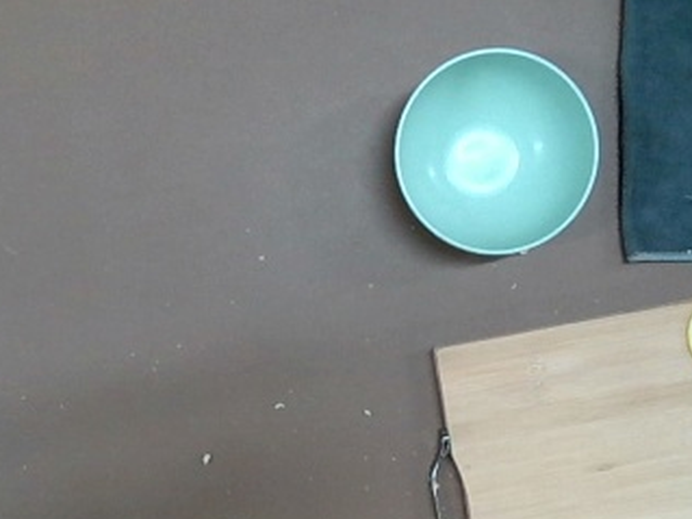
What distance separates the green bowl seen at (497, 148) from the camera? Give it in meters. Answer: about 0.583 meters
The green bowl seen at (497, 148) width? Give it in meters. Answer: about 0.132 meters
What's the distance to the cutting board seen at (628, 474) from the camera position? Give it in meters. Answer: about 0.599 meters
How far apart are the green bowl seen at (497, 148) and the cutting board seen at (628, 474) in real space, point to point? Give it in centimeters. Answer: about 25.0 centimeters
